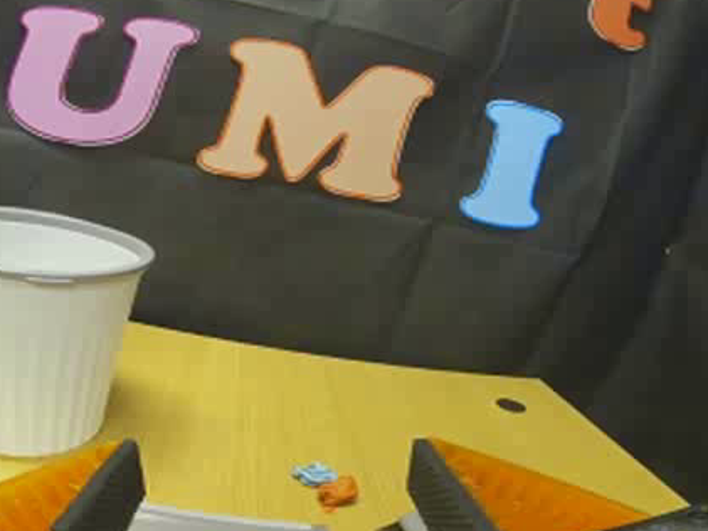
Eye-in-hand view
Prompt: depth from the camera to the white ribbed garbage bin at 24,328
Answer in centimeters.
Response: Somewhere near 31.8 centimeters.

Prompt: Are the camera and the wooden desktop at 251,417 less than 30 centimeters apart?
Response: No.

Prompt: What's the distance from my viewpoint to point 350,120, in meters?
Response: About 0.739 meters.

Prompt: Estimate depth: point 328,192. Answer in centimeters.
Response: Approximately 75.0 centimeters.

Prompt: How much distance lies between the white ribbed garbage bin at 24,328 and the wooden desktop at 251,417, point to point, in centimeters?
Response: That's roughly 29.6 centimeters.

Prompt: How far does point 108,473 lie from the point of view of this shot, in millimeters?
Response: About 114 millimeters from the camera.

